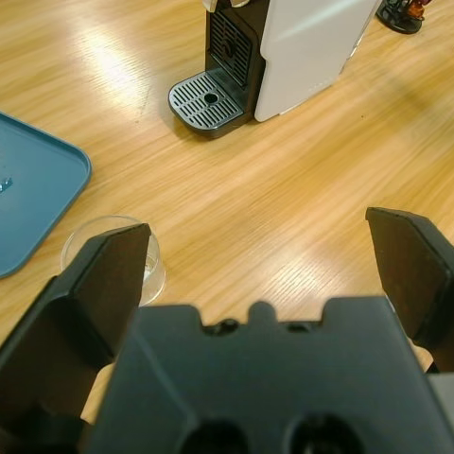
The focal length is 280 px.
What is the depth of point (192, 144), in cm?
37.4
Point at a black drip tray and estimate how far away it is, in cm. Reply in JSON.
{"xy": [198, 99], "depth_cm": 36.7}
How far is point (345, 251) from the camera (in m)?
0.367
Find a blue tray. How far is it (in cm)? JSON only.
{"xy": [13, 177], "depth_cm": 31.1}
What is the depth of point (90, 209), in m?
0.319
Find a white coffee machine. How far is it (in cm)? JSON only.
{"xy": [273, 51], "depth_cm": 29.9}
